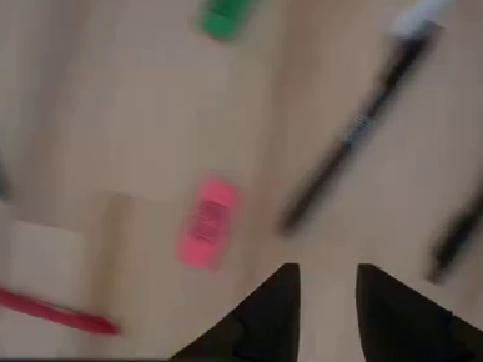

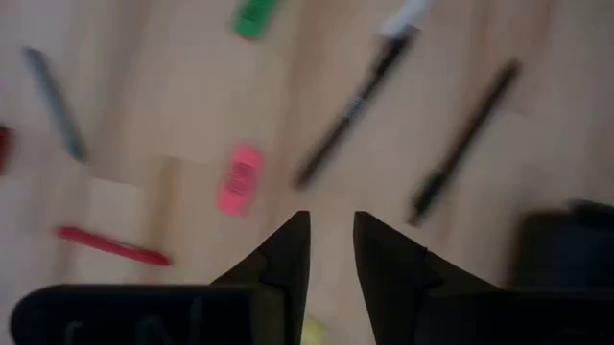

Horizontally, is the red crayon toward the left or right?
left
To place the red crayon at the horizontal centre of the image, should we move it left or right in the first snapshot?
right
